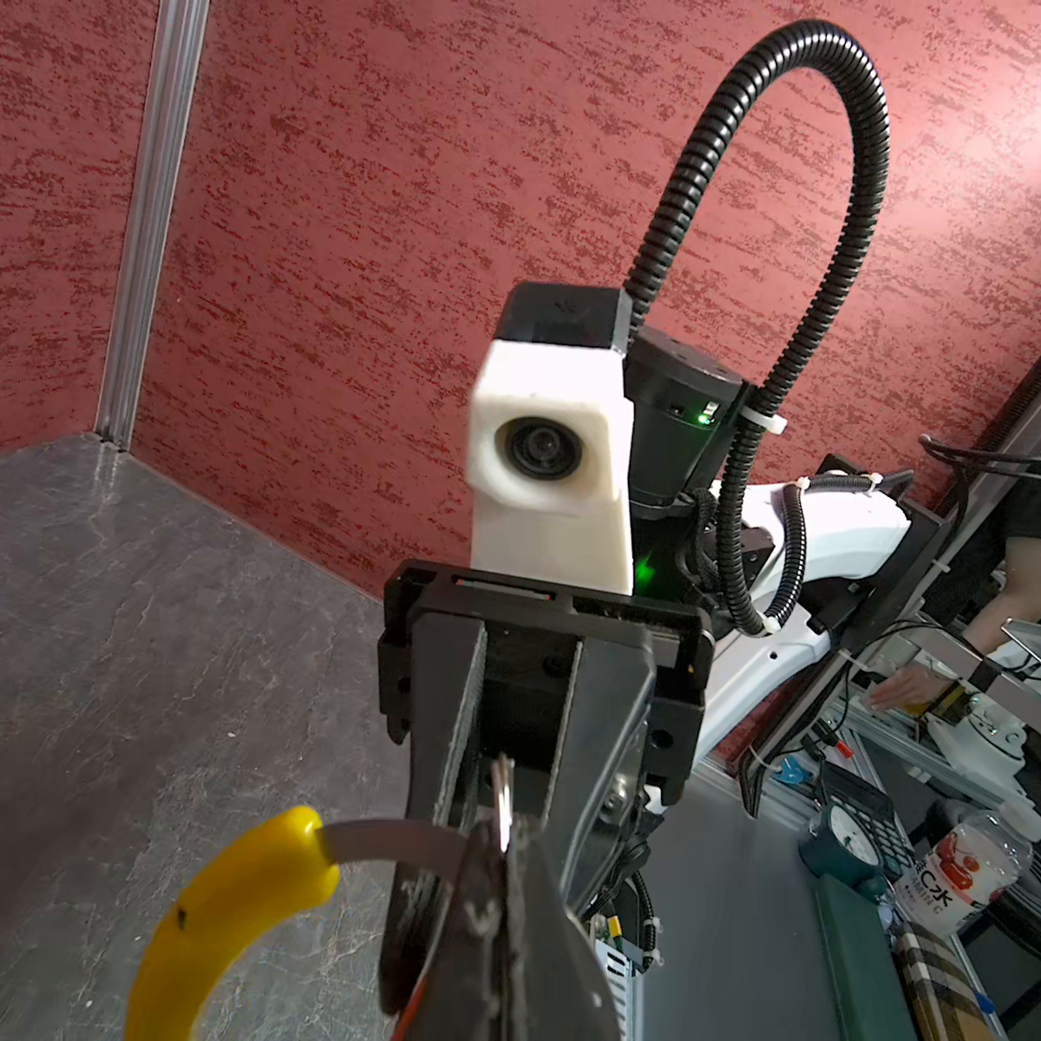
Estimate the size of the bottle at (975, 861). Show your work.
Real size ~ 14.5 cm
Edge pixels: (914, 922), (1009, 829)
Size in pixels = sqrt((1009 - 914)**2 + (922 - 829)**2) = 133 px
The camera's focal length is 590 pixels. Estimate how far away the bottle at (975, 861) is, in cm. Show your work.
Distance from the camera = focal length * real size / size in pixels = 590 * 14.5 / 133 = 64.3 cm
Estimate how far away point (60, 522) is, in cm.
65.0
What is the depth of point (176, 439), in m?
0.86
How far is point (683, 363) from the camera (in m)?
0.22
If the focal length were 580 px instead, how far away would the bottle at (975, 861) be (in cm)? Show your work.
Distance from the camera = focal length * real size / size in pixels = 580 * 14.5 / 133 = 63.2 cm
